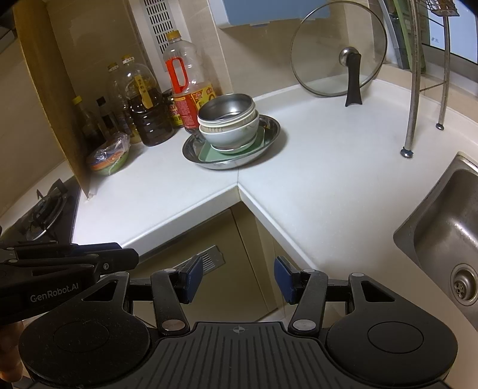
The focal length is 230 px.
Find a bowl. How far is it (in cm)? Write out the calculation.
Location: (231, 139)
Edges: (206, 139), (258, 126)
Apparent size = sqrt((258 - 206)**2 + (139 - 126)**2) = 54 px
Physical size ~ 10.6 cm
Depth = focal length * physical size / apparent size = 230 * 10.6 / 54 = 45.1 cm
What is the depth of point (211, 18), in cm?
37.6
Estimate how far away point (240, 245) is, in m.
0.531
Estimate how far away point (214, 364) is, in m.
0.043
